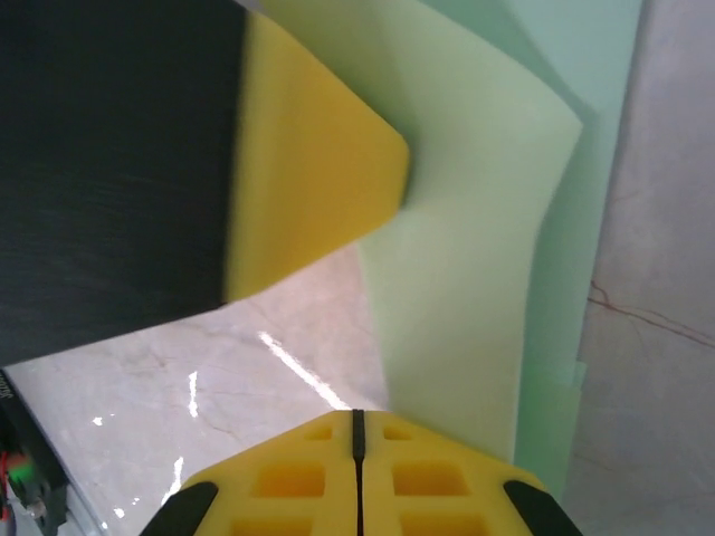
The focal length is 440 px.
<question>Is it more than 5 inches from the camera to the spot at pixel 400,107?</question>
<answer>no</answer>
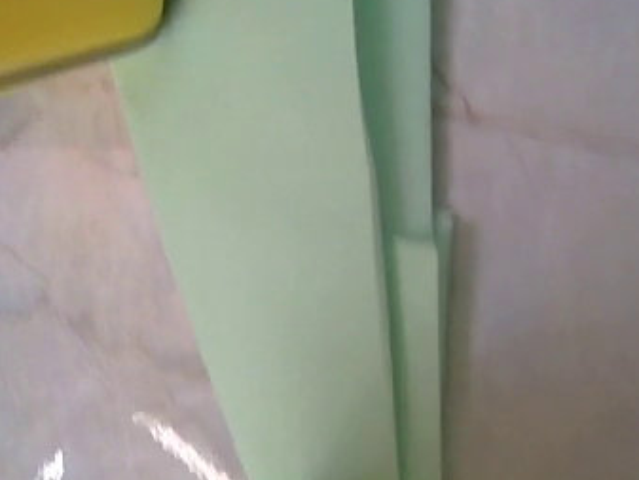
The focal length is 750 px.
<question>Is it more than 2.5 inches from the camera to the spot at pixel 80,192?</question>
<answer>yes</answer>
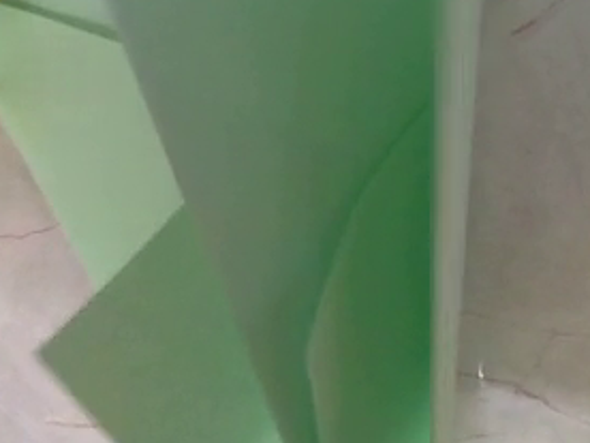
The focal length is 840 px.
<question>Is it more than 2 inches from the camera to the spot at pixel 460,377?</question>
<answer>yes</answer>
